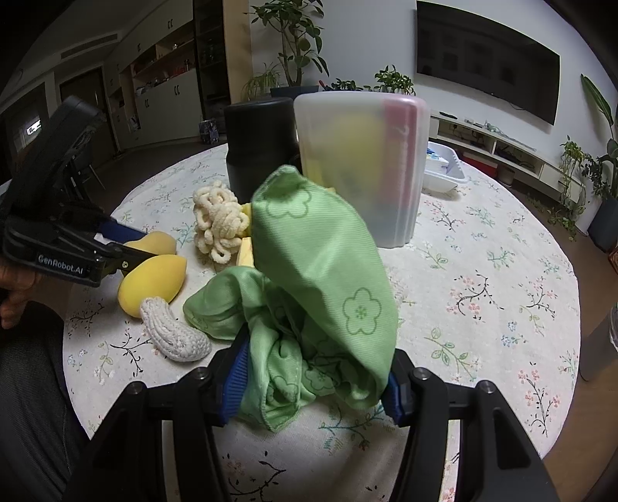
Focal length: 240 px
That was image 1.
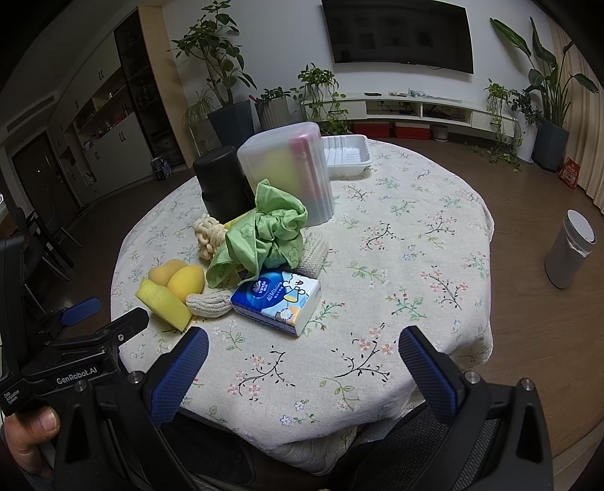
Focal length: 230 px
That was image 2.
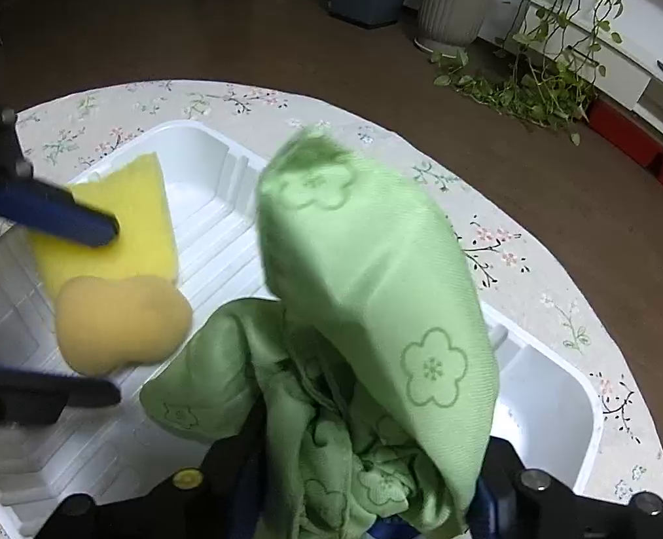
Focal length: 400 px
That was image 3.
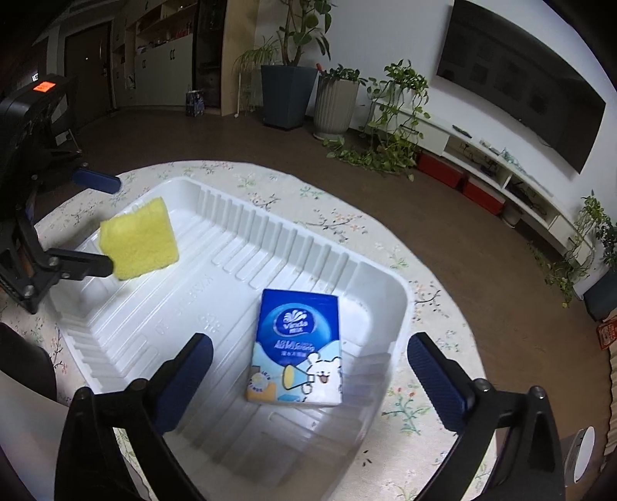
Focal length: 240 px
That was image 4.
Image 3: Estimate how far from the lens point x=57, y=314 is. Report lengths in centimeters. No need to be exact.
13 cm

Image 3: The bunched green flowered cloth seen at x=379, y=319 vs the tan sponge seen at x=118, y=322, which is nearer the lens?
the bunched green flowered cloth

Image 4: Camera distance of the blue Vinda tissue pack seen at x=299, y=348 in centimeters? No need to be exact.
13 cm

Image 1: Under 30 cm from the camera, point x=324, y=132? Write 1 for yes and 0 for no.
1

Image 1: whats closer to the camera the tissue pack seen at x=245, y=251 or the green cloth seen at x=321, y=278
the green cloth

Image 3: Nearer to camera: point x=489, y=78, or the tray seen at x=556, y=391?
the tray seen at x=556, y=391

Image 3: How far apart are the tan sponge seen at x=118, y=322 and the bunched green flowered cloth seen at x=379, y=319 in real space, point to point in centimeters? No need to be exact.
12 cm

